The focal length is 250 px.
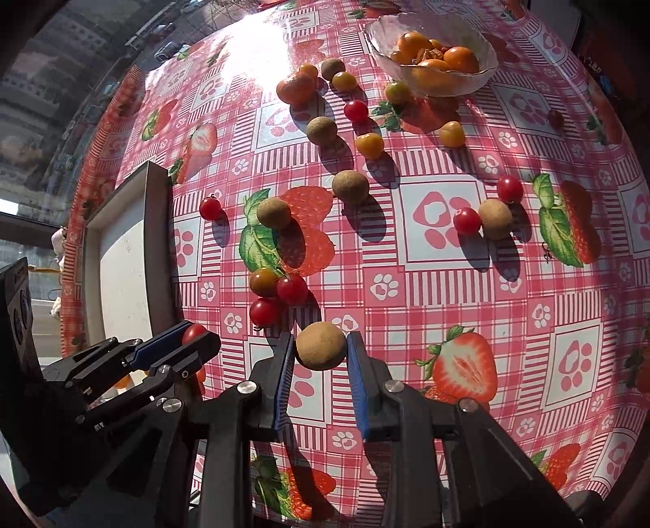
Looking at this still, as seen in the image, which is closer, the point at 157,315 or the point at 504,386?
the point at 504,386

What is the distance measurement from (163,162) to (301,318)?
0.939ft

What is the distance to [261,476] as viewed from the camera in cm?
18.5

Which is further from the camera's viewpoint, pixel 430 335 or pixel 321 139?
pixel 321 139

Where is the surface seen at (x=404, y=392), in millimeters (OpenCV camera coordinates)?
(28, 39, 74)

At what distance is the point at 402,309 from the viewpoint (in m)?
0.167

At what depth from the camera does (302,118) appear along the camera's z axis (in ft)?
0.679

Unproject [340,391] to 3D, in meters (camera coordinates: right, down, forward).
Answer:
(0.016, 0.086, 0.173)

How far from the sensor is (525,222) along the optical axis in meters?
0.141

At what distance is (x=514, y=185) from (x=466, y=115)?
86 millimetres

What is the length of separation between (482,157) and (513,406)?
0.200 metres

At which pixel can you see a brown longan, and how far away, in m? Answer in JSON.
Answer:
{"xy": [320, 345], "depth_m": 0.110}

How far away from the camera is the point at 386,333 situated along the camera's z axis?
0.551 feet

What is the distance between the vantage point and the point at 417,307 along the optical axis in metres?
0.164

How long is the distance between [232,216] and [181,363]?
0.140 meters

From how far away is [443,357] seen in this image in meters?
0.154

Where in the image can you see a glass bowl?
[475, 39]

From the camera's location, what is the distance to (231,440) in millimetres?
54

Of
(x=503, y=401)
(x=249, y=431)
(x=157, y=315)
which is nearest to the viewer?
(x=249, y=431)
